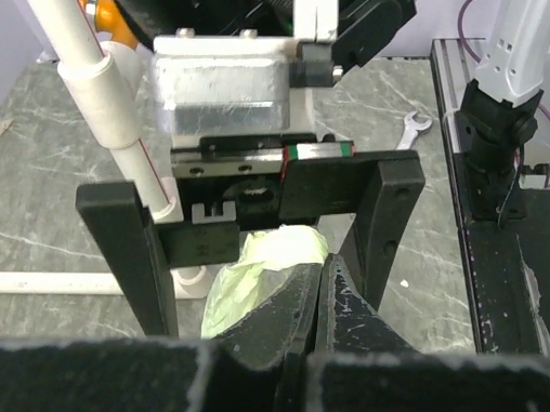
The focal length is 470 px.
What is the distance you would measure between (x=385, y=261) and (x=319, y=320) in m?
0.14

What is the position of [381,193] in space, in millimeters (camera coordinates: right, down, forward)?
(47, -6, 199)

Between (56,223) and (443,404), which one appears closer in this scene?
(443,404)

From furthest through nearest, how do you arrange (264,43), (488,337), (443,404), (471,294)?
(471,294), (488,337), (264,43), (443,404)

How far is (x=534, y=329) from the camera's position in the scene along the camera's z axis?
0.48 meters

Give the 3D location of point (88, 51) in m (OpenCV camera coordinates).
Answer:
(-0.111, -0.094, 0.302)

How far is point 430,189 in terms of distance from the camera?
61.6cm

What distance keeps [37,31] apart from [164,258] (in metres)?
0.83

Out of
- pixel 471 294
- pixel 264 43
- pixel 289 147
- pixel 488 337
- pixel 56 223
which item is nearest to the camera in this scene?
pixel 264 43

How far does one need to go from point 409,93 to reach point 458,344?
41.5 centimetres

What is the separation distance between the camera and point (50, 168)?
0.73 meters

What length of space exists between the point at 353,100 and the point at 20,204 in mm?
502

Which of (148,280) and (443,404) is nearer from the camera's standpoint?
(443,404)

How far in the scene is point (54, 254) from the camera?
0.64 m

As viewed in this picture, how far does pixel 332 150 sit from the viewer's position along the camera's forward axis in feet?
0.65

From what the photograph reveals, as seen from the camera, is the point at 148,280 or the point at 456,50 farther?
the point at 456,50

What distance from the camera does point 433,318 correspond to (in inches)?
20.10

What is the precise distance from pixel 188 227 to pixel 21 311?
45.7 centimetres

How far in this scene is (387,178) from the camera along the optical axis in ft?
0.65

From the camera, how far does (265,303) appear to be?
0.10 metres

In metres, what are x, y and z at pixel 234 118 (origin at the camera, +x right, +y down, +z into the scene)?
(-0.012, -0.027, 0.149)

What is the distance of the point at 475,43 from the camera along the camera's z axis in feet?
2.57

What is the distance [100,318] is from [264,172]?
1.453 ft
